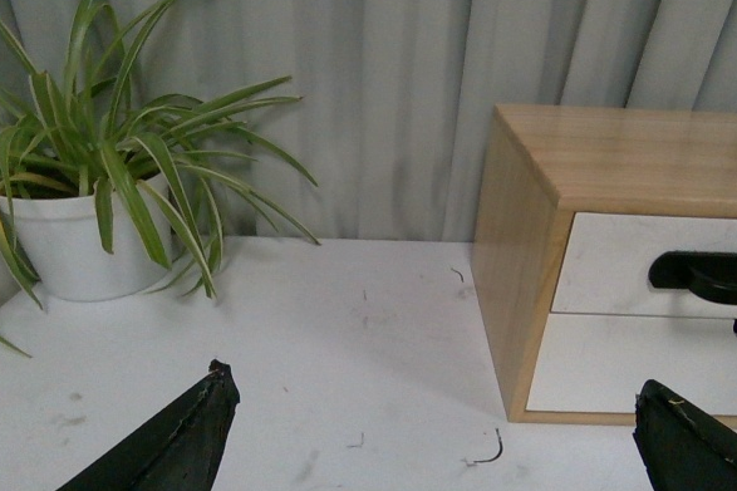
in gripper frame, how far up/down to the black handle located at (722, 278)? down 10.1cm
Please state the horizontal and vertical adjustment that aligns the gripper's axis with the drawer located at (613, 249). right 14.7cm, then down 8.7cm
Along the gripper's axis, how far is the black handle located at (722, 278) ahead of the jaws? ~20.7cm
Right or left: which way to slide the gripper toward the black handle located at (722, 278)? right
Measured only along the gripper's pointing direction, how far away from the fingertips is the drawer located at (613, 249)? ~22.1cm
